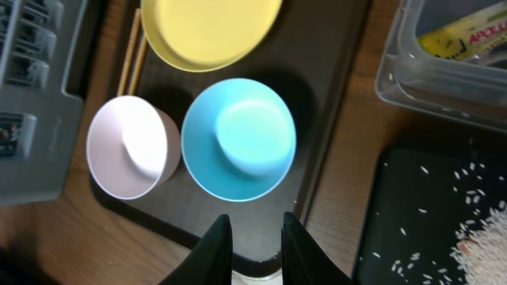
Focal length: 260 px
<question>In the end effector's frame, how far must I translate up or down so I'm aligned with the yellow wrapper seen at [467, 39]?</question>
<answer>up 6.0 cm</answer>
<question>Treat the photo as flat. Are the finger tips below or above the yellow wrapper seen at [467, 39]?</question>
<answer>below</answer>
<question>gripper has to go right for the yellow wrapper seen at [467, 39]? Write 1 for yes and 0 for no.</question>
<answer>1</answer>
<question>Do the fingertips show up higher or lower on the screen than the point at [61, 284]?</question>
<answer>higher</answer>
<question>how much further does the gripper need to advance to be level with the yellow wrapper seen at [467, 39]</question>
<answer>15.2 cm</answer>
